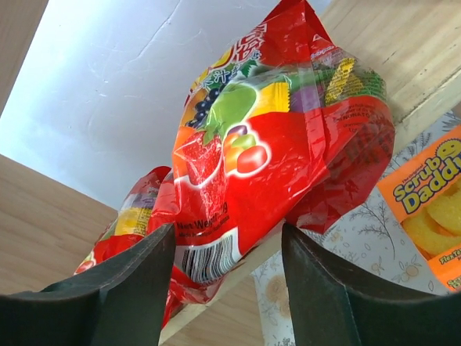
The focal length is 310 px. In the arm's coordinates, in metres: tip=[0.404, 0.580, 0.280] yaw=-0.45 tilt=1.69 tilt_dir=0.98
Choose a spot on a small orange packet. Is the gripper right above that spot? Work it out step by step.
Small orange packet: pixel (430, 193)
Going straight down, the gripper lands at: (227, 230)
Offset right in the picture ≈ 0.064 m
Offset up in the picture ≈ 0.132 m
Picture right, in the arm's axes = (cos(yaw), sin(yaw)) = (cos(-0.45), sin(-0.45)) = (0.900, -0.435)
Picture up, in the arm's axes = (-sin(yaw), cos(yaw)) = (0.435, 0.900)
Move = offset right · picture right + offset up · picture up = 0.064 · (0.900, -0.435) + 0.132 · (0.435, 0.900) = (0.115, 0.091) m
Target = tip + move = (0.404, 0.580) + (0.115, 0.091) = (0.519, 0.671) m
Length of the move = √(0.115² + 0.091²) = 0.147 m
Lined up (within 0.02 m)? 0.147 ≥ 0.02, so no
